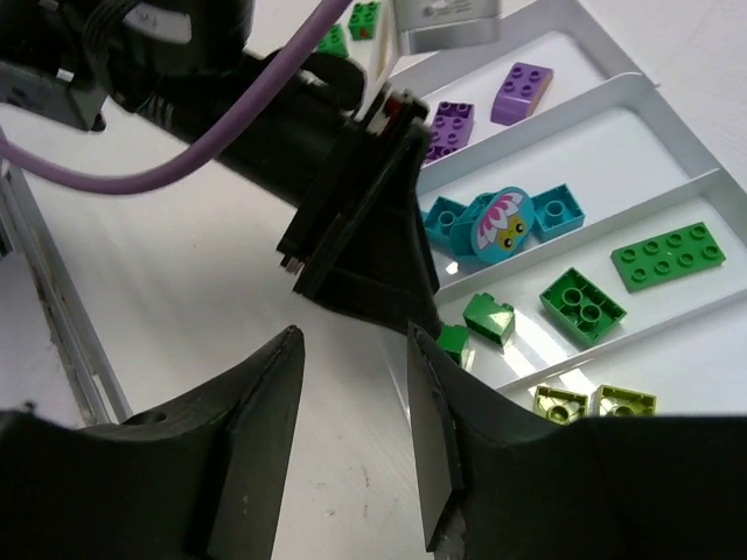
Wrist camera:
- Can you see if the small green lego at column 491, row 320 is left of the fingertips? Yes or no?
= no
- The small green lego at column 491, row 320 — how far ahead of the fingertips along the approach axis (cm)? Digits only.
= 10
